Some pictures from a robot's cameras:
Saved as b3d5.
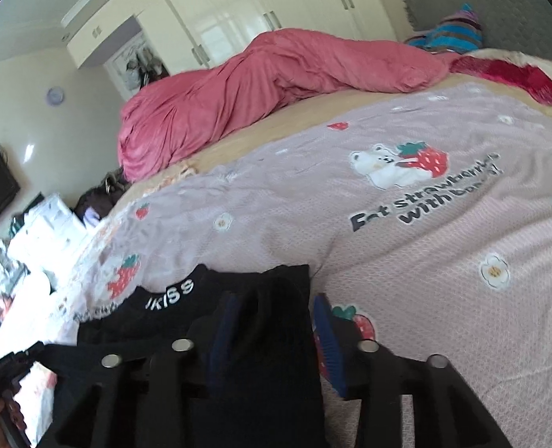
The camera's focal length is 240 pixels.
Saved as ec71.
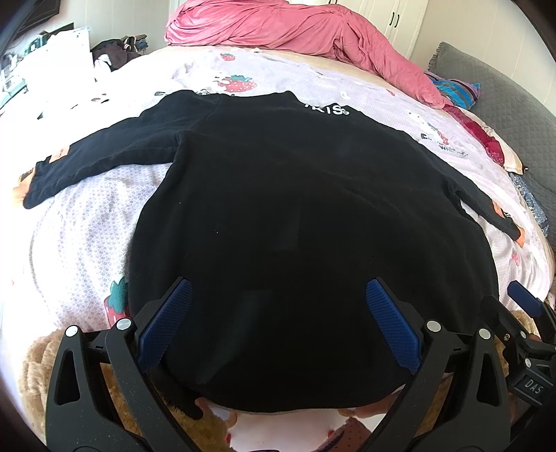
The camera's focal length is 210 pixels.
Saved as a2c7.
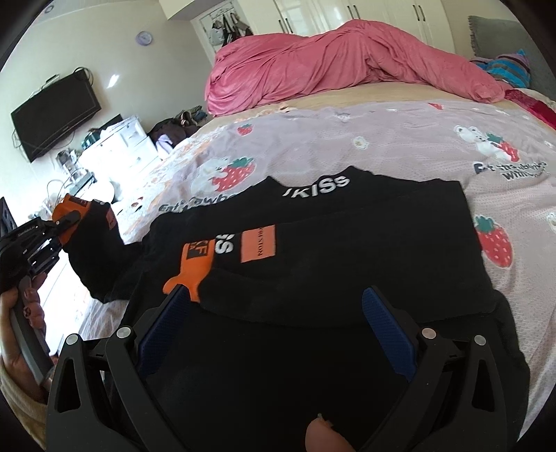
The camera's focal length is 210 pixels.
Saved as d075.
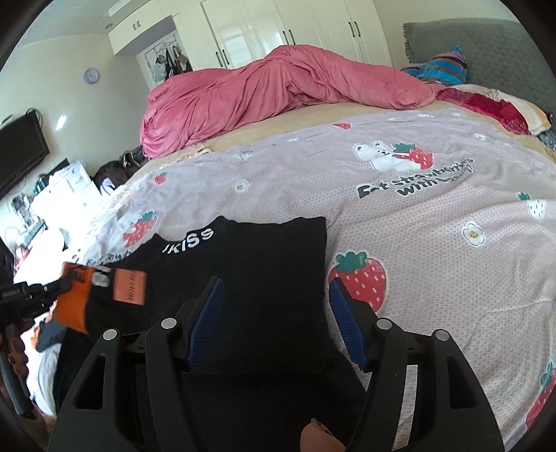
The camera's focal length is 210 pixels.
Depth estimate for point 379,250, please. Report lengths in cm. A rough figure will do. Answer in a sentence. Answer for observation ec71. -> Seen from the camera, point 379,250 lies at a depth of 17 cm.
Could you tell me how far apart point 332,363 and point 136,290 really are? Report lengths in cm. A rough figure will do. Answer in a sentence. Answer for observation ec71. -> The direct distance between point 332,363 and point 136,290 works out to 14 cm.
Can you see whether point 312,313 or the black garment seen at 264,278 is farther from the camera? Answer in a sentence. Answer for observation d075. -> Comparing point 312,313 with the black garment seen at 264,278, the object at greater depth is the black garment seen at 264,278.
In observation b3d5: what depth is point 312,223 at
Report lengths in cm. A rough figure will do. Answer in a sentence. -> The camera sees point 312,223 at a depth of 30 cm.
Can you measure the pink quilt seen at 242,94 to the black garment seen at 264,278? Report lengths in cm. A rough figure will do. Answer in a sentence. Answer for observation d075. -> As the crow flies, the pink quilt seen at 242,94 to the black garment seen at 264,278 is 101 cm.
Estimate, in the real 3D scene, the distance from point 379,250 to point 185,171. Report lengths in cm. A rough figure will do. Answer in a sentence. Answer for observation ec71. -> Point 379,250 and point 185,171 sit about 18 cm from each other.
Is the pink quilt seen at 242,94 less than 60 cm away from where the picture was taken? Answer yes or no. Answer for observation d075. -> no
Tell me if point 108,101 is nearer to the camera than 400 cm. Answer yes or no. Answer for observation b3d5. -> yes
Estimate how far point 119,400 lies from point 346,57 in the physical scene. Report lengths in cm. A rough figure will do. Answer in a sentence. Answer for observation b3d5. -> The Euclidean distance from point 346,57 to point 119,400 measures 108 cm.
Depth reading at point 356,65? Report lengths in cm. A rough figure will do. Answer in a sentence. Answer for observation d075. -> Point 356,65 has a depth from the camera of 78 cm.
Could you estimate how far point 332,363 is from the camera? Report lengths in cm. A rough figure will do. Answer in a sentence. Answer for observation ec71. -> In camera coordinates, point 332,363 has a depth of 12 cm.
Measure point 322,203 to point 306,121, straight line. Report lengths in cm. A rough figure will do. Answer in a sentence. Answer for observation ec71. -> The vector from point 322,203 to point 306,121 has a length of 17 cm.
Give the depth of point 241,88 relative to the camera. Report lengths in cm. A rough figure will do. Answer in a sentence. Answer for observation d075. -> The range from the camera to point 241,88 is 89 cm.
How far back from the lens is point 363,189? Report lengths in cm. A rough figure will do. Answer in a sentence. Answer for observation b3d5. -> The distance between the lens and point 363,189 is 31 cm.
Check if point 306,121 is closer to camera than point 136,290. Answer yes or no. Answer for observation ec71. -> no
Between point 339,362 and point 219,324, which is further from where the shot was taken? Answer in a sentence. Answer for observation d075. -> Between point 219,324 and point 339,362, the greater distance from the camera belongs to point 219,324.
